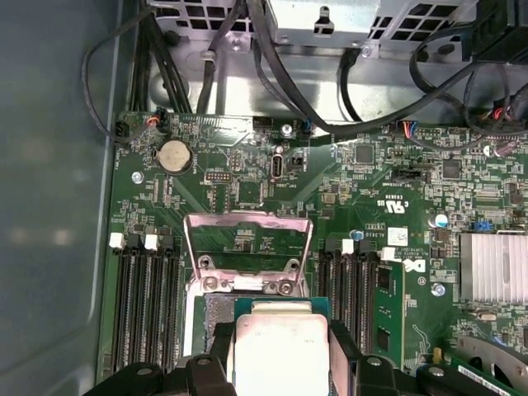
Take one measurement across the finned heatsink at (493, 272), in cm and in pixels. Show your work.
Physical span ≈ 4.1 cm
Opposite edges: (493, 234), (493, 302)
Span in the image = 302 - 234 = 68 px
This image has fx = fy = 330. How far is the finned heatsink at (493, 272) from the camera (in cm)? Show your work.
Depth = focal length × physical span / span in the image = 330 × 4.1 / 68 = 19.9 cm
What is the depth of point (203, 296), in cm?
20.1
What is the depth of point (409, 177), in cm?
20.5
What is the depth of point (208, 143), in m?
0.213
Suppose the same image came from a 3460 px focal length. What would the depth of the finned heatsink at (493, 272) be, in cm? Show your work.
Depth = focal length × physical span / span in the image = 3460 × 4.1 / 68 = 208.6 cm
